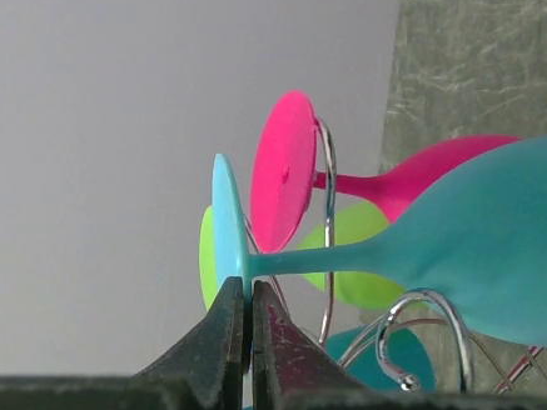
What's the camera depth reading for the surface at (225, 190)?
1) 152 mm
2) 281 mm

1

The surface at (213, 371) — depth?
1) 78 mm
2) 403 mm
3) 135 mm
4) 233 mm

1

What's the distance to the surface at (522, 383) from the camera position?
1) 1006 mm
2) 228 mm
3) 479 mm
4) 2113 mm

3

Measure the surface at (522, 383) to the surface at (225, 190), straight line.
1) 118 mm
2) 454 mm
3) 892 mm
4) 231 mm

2

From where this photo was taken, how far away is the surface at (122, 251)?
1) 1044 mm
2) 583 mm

2

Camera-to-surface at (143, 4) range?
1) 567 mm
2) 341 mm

1

